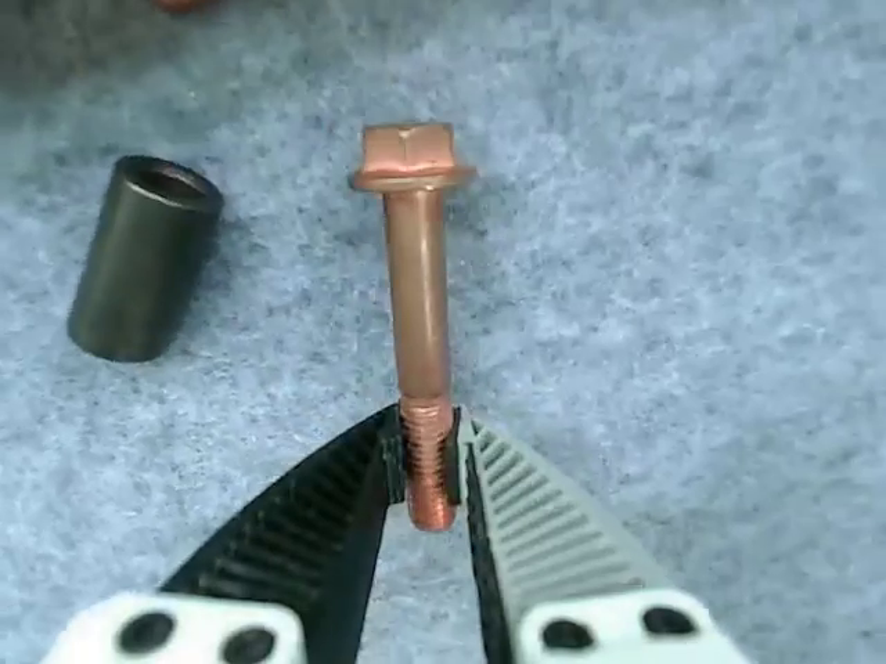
Query: Checking: how far is the loose dark sleeve at (143, 257) from the copper bolt at (414, 275) (cm)?
Result: about 4.5 cm
Query: Okay, and how long is the loose dark sleeve at (143, 257) (cm)?
Result: about 3.7 cm
Query: what depth is the copper bolt at (414, 275) at
Answer in cm.
Result: about 10.3 cm
Query: Estimate the camera's range to the loose dark sleeve at (143, 257). Answer in cm.
Result: about 10.4 cm
